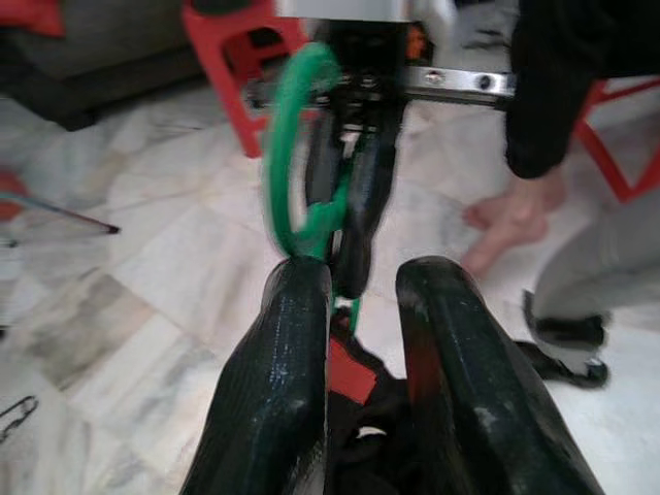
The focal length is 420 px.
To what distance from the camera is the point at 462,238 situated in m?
0.991

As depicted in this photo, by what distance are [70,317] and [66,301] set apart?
55 mm

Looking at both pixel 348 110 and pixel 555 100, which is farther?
pixel 555 100

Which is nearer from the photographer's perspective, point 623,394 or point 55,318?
point 623,394

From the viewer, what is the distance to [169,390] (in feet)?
3.227

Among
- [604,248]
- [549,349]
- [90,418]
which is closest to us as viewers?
[604,248]

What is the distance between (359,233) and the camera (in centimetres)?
16.9

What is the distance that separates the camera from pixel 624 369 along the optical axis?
30.98 inches

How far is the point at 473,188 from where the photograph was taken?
104.7cm

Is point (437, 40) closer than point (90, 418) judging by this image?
Yes

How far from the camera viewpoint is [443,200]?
1.052 metres

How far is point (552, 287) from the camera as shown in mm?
482

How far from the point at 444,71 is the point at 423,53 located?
0.88 inches

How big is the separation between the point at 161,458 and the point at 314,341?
104.2 cm

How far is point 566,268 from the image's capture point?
0.442 m

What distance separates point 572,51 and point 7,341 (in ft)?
4.843

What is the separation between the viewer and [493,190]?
1031mm

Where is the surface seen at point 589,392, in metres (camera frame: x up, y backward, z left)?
(-0.279, -0.784, -0.483)

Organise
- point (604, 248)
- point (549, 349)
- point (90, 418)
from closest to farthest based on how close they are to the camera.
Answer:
point (604, 248) < point (549, 349) < point (90, 418)

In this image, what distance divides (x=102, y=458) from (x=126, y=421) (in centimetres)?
9.0

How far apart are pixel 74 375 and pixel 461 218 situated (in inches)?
41.65

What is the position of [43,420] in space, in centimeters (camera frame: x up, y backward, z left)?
(-43.6, -102.8, 72.6)

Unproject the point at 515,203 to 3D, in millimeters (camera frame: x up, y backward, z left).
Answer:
(77, -760, -330)
